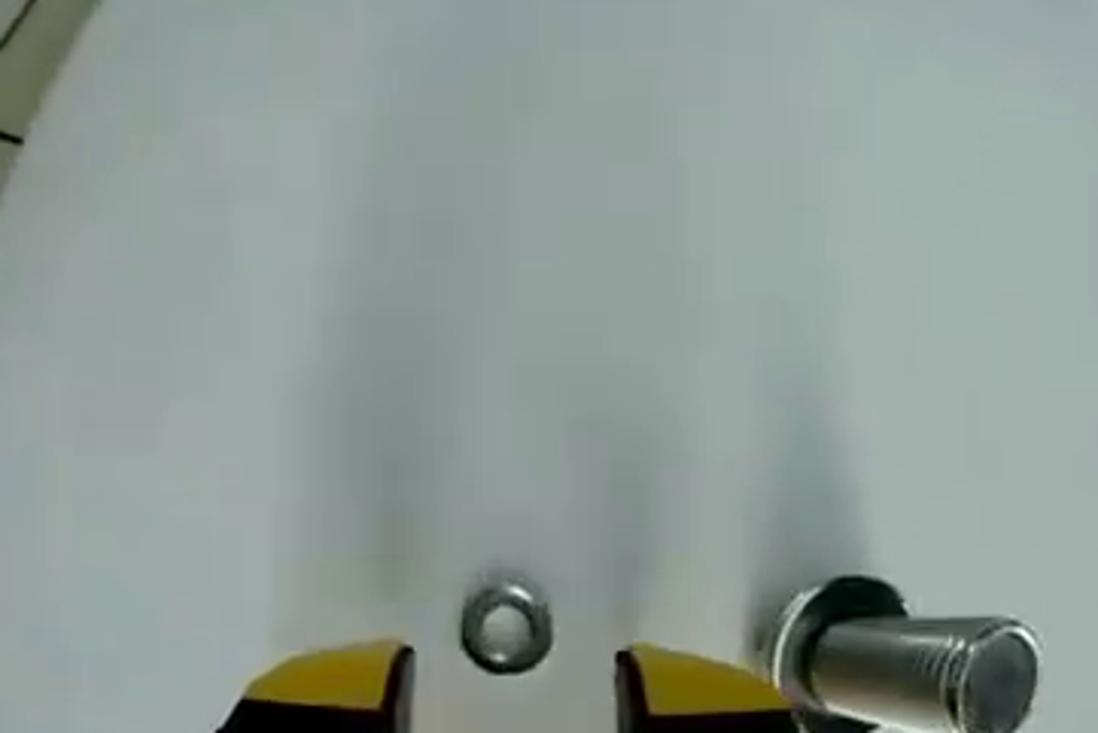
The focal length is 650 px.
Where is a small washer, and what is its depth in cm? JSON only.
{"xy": [503, 625], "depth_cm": 12.8}
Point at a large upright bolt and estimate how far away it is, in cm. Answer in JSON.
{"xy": [907, 670], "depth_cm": 7.2}
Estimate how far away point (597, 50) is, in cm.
18.2
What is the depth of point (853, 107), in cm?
17.0
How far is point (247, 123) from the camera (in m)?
0.181
